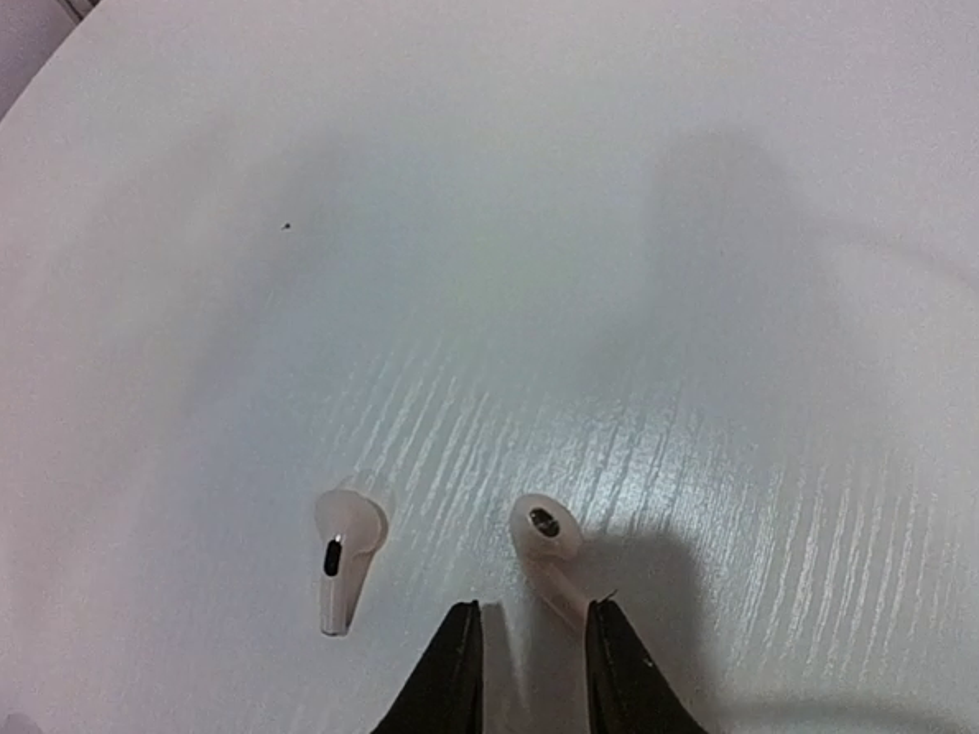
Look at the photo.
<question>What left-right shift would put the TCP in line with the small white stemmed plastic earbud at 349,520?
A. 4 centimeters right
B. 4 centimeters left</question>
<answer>B</answer>
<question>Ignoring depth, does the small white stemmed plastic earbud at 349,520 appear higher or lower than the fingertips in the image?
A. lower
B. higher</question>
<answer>B</answer>
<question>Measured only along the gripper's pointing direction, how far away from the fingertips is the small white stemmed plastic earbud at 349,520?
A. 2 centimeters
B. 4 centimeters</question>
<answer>A</answer>
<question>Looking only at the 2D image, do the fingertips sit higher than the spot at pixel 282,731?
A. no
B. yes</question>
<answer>B</answer>
